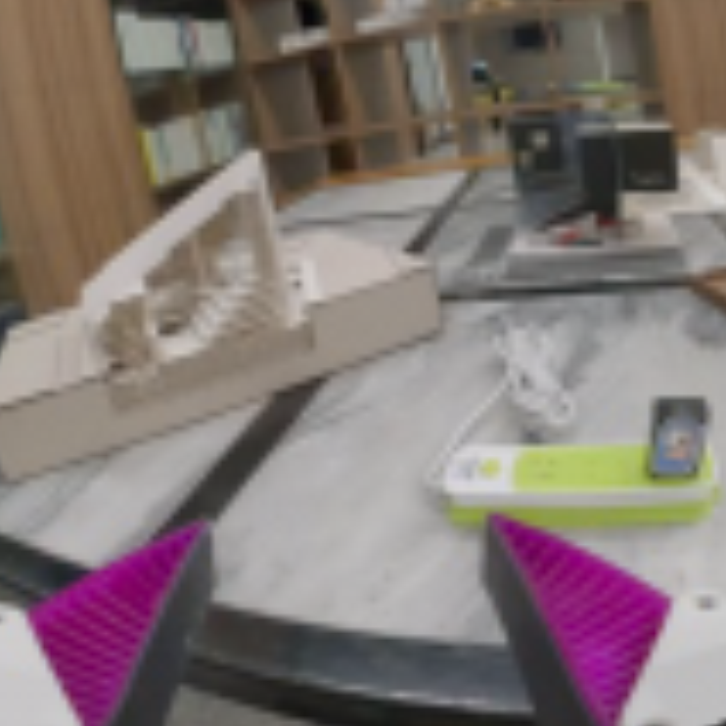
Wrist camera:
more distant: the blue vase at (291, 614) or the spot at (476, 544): Not visible
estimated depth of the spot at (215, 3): 2.90 m
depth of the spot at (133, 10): 2.50 m
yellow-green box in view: True
